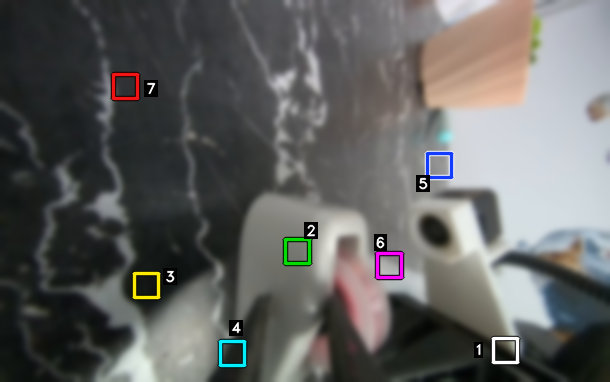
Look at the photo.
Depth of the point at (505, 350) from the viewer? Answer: Approx. 10.7 centimetres.
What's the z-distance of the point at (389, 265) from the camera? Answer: Approx. 28.3 centimetres.
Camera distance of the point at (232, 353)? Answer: Approx. 6.4 centimetres.
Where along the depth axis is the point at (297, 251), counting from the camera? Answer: Approx. 8.9 centimetres.
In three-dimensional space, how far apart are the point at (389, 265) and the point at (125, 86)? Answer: Approx. 30.6 centimetres.
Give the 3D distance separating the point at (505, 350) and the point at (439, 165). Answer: Approx. 45.9 centimetres.
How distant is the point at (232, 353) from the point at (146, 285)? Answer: Approx. 4.7 centimetres.
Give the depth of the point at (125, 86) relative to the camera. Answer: Approx. 7.7 centimetres.
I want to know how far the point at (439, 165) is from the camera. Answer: Approx. 49.1 centimetres.
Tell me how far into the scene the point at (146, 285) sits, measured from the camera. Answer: Approx. 8.5 centimetres.
